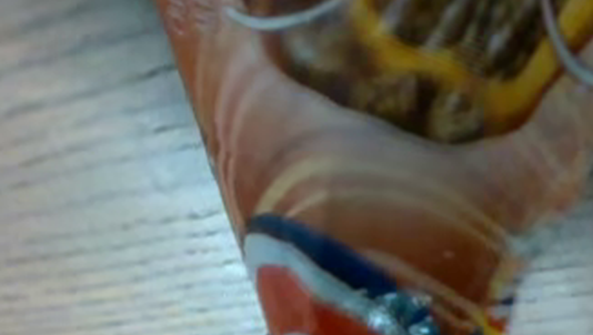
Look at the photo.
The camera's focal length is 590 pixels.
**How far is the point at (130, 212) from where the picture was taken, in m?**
Its depth is about 0.087 m.

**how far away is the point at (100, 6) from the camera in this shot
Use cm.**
I'd estimate 6.4 cm.

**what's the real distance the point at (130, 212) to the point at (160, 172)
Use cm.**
About 1.0 cm, straight-line.

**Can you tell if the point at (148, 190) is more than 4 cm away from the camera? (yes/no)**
Yes

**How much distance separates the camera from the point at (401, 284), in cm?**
Maybe 6.3 cm.

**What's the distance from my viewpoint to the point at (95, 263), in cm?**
9.6 cm.

